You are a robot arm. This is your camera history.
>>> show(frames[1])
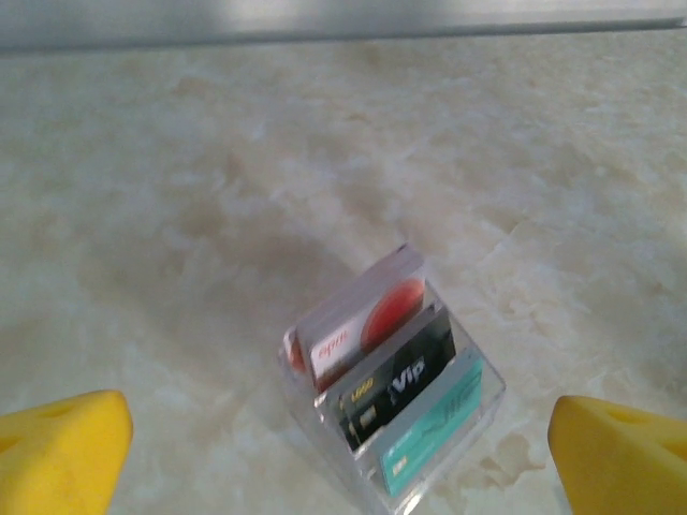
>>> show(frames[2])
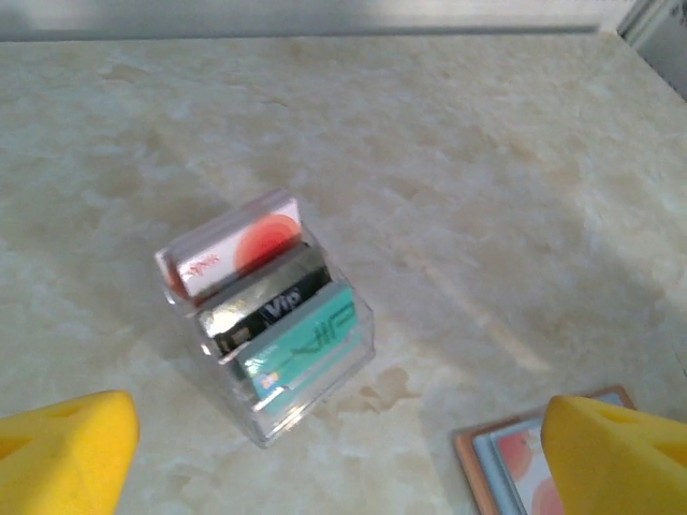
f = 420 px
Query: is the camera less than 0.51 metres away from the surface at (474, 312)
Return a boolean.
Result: True
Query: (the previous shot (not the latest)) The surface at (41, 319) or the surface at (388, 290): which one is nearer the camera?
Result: I'd say the surface at (388, 290).
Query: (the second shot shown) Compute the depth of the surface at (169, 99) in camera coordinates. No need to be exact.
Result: Maybe 0.42 metres.
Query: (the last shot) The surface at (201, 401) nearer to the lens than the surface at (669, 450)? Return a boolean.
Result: False
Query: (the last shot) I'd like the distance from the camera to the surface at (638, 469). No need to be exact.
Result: It's 0.07 metres away.
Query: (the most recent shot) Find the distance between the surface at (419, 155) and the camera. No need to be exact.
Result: Close to 0.44 metres.
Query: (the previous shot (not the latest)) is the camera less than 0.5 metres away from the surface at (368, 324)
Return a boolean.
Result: True
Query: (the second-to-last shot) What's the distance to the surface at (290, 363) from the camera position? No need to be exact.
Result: Roughly 0.22 metres.
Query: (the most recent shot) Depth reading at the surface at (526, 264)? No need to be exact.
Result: Somewhere near 0.39 metres.
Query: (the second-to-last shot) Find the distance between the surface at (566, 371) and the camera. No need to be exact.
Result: 0.32 metres or so.
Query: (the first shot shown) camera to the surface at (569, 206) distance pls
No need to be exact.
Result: Maybe 0.40 metres.
